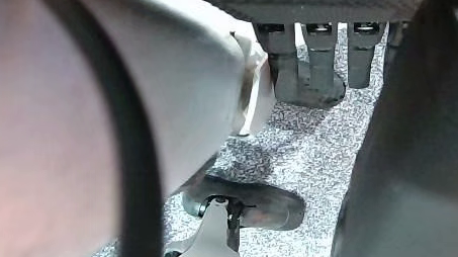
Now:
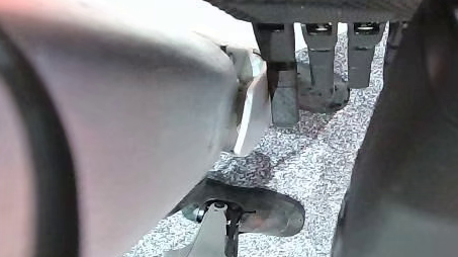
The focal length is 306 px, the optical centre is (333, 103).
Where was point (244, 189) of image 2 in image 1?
[244, 185]
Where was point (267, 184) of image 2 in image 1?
[266, 179]
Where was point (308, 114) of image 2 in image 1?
[306, 110]
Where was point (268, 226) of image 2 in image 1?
[268, 220]
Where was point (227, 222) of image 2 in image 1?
[229, 216]
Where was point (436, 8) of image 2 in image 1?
on the gripper
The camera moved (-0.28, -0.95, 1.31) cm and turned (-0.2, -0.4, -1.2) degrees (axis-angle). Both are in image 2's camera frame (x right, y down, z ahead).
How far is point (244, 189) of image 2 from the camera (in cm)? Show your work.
In image 1: (244, 185)
Lens distortion: small
Without the rotation = (244, 185) rotated by (0.2, 0.4, 1.2) degrees = (245, 182)
Shift in y = 182 - 189 = -7 px, too small to triangulate
Depth ≈ 50.5 cm
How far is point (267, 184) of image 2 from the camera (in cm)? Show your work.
In image 1: (266, 179)
Lens distortion: small
Without the rotation = (266, 179) rotated by (0.2, 0.4, 1.2) degrees = (267, 176)
Shift in y = 176 - 184 = -8 px, too small to triangulate
Depth ≈ 52.2 cm
